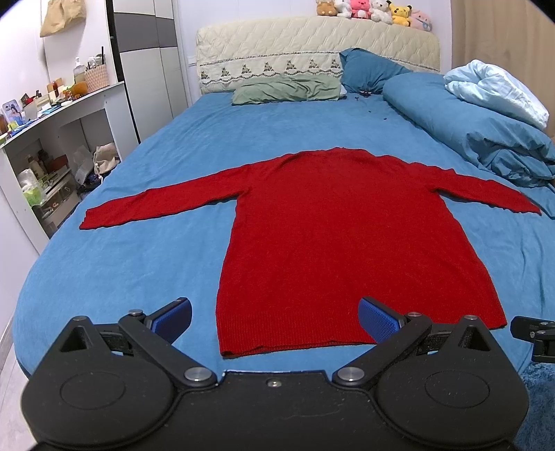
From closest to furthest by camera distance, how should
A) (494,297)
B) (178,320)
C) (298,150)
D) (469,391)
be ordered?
(469,391) < (178,320) < (494,297) < (298,150)

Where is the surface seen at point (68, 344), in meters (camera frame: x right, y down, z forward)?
(-0.077, 0.038, 0.066)

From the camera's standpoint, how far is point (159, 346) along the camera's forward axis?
0.237 ft

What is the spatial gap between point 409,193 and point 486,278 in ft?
0.851

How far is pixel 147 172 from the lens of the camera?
2.209ft

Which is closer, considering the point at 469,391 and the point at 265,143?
the point at 469,391

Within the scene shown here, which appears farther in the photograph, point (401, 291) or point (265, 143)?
point (265, 143)

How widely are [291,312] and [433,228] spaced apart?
312mm

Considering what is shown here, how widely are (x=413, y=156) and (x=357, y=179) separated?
260 mm

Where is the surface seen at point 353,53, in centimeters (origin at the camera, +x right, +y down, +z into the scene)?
(50.0, -121.8, 128.7)

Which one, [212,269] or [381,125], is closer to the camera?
[212,269]

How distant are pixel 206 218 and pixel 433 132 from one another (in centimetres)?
82.4

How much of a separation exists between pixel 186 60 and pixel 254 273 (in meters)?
1.923

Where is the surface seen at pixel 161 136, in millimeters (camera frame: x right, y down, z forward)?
(-467, -422, 902)

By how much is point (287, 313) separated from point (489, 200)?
555mm

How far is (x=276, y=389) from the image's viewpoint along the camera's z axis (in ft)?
0.184

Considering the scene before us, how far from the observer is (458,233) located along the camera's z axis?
0.397 m

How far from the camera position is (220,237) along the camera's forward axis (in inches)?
17.27

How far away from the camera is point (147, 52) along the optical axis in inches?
41.61

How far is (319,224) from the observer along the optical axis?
0.439 meters

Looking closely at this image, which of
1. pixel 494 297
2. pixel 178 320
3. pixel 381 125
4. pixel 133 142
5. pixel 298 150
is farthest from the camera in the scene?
pixel 133 142

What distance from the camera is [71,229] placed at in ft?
1.634

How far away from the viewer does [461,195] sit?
1.579 feet
